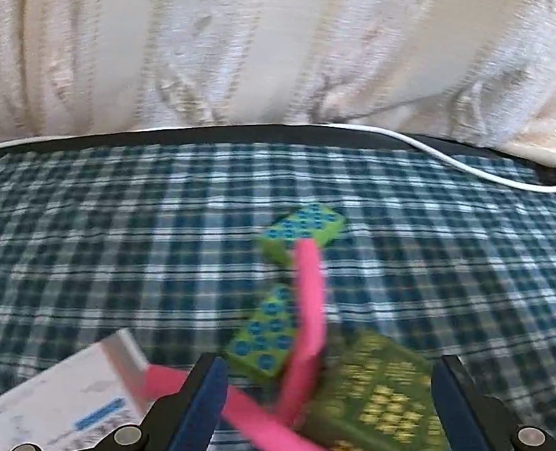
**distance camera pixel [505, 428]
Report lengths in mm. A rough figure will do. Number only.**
67

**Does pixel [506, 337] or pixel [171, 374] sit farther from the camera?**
pixel [506, 337]

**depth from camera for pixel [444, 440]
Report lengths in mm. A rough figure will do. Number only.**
137

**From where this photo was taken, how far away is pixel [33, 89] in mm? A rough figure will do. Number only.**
363

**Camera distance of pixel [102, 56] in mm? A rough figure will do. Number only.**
342

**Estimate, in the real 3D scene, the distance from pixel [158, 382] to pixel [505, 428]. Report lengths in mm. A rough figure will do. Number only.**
130

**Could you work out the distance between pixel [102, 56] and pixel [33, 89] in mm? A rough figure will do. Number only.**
108

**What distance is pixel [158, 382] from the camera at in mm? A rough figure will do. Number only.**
144

